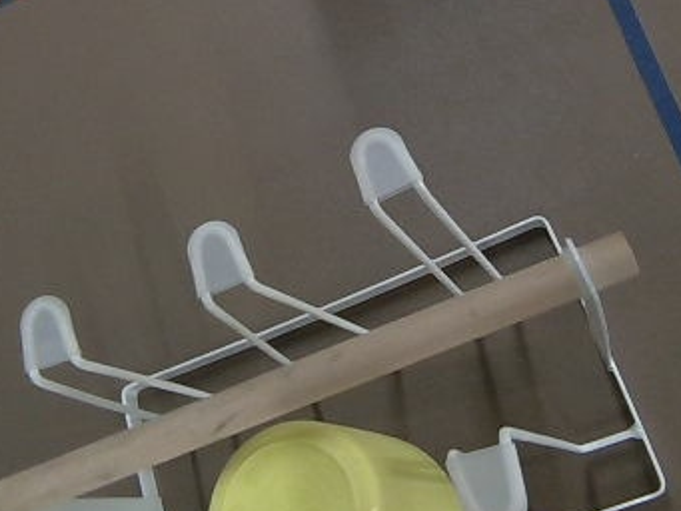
What's the distance from my viewpoint to point (x=396, y=326) (centimetres)? Digits only. Answer: 27.4
Which object, point (x=386, y=290) or point (x=10, y=174), has more distance to the camera? Answer: point (x=10, y=174)
For this image, is point (x=140, y=386) less than 70 centimetres away from the camera? Answer: Yes
How far away does point (x=264, y=126) sit from the point where this was shot (centimetres)? Digits only. Answer: 49.7
Work out how far point (x=292, y=272) is from the camera's viewpoint. Report lengths in centimetres. Digits only. Answer: 47.4
What depth would a depth sensor at the camera report for point (x=550, y=64) (centimetres)? Digits only. Answer: 45.9
